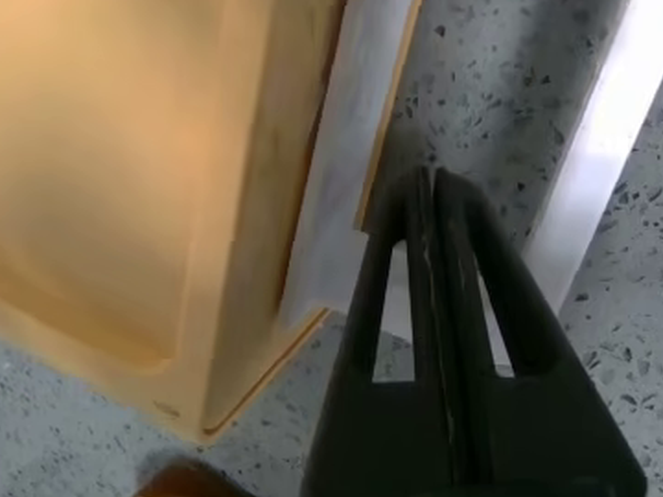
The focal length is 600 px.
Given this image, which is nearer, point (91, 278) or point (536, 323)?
point (536, 323)

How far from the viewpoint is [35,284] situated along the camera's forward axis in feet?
0.421

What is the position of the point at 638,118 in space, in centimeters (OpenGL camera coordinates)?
(5.5, 2.3, -10.0)

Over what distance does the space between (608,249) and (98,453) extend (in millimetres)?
230

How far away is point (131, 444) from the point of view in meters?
0.261

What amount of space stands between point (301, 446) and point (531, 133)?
0.139 m

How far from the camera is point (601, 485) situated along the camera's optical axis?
7.1cm

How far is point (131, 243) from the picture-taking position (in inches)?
4.40

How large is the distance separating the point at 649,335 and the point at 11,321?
15.3 centimetres

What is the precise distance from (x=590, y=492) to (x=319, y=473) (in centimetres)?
3.5

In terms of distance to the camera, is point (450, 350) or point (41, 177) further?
point (41, 177)

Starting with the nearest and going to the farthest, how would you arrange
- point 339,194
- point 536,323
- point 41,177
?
point 536,323
point 41,177
point 339,194

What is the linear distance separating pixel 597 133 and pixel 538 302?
0.034 metres

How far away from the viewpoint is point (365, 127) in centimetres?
13.2

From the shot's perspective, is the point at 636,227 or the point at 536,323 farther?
the point at 636,227

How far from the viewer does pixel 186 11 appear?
0.090 meters

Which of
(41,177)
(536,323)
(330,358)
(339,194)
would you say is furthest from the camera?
(330,358)

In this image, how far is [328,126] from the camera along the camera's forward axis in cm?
11.5

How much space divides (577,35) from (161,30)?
9.7 centimetres

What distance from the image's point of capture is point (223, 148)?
3.68 inches

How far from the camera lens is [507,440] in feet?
0.258

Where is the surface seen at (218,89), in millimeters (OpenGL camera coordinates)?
(-17, 24, -90)

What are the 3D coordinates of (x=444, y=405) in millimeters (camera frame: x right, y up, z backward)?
(17, -23, -86)
